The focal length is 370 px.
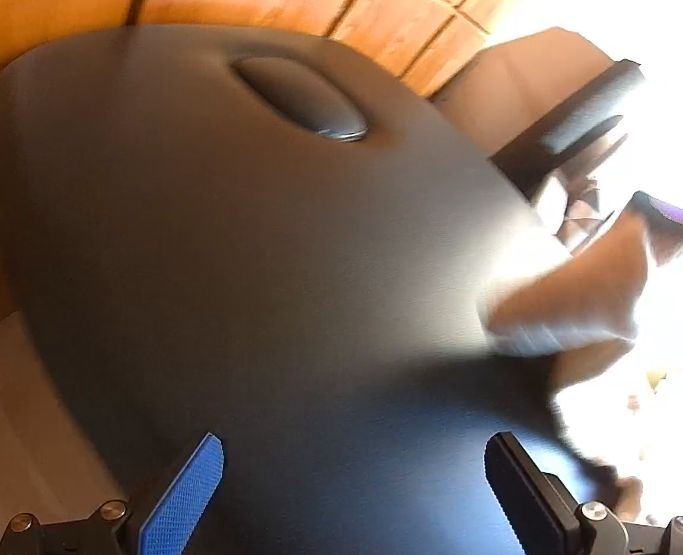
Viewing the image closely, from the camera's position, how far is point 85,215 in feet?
0.448

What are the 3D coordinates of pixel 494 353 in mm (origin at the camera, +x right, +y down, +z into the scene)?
(102, 48, 224)

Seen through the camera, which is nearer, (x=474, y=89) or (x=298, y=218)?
(x=298, y=218)

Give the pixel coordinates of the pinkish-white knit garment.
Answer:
[574,296]

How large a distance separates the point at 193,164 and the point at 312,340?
0.394 ft

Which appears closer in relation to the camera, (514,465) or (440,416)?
(514,465)

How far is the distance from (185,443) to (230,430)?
0.018 meters

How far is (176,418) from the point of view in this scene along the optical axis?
4.40 inches

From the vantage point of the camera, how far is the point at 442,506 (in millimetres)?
139

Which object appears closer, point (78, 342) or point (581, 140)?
point (78, 342)

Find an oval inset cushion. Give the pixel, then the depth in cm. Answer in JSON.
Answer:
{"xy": [301, 99], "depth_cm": 29.8}

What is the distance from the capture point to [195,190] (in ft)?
0.582

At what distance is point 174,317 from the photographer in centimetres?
13.3

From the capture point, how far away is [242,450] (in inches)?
4.58

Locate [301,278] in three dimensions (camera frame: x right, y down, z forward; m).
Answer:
(-0.020, 0.001, 0.178)

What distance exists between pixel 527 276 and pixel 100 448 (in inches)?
13.98

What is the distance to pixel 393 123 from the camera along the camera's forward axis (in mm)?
367

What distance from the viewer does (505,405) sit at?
0.201 meters

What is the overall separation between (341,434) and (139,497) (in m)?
0.090
